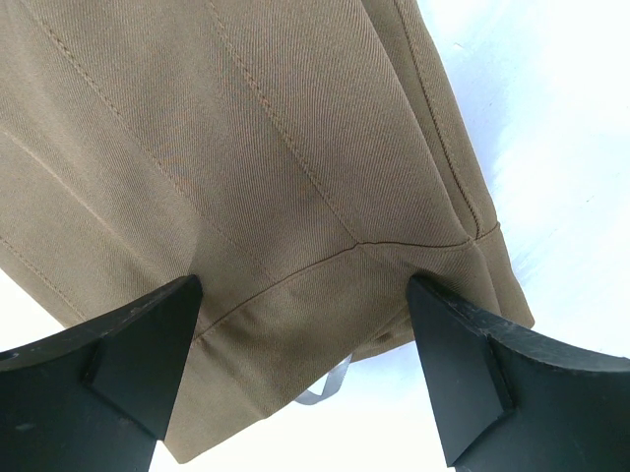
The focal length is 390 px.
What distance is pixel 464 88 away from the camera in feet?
0.41

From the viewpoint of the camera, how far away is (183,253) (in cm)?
14.1

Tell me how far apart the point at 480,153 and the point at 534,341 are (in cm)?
7.1

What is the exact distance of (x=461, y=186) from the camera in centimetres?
12.3

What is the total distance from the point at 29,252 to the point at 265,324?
0.10 metres

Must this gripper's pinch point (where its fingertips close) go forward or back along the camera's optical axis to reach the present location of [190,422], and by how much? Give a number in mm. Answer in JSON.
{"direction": "forward", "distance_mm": 26}

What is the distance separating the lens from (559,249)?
0.14 meters

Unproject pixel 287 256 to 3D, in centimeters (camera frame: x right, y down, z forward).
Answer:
(-1.1, 0.5, 13.7)

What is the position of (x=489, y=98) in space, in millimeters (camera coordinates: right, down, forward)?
(55, -46, 123)

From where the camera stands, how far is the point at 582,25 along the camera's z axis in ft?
0.36

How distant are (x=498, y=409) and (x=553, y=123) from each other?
0.306ft

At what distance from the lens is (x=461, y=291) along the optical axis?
0.13 m

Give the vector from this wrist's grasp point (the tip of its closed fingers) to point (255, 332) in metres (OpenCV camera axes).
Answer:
(-0.019, 0.020, 0.003)

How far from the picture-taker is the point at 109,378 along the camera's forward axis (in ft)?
0.29

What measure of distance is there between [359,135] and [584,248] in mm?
92

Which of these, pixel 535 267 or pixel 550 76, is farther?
pixel 535 267

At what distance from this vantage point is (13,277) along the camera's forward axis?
0.16 meters

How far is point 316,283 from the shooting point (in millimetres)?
140

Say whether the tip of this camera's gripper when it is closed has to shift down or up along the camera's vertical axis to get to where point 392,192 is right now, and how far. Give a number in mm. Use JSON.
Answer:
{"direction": "up", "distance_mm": 32}

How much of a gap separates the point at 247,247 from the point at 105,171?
0.06 metres

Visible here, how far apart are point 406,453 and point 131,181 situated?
0.18 meters

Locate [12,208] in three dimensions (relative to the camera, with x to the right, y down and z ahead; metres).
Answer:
(-0.118, -0.013, 0.148)

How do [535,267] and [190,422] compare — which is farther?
[190,422]

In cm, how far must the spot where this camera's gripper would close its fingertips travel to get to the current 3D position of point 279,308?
1.3

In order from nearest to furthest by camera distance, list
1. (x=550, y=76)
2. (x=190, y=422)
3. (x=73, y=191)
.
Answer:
1. (x=550, y=76)
2. (x=73, y=191)
3. (x=190, y=422)

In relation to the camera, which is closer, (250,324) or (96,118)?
(96,118)

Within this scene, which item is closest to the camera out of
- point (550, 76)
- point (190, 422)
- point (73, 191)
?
point (550, 76)
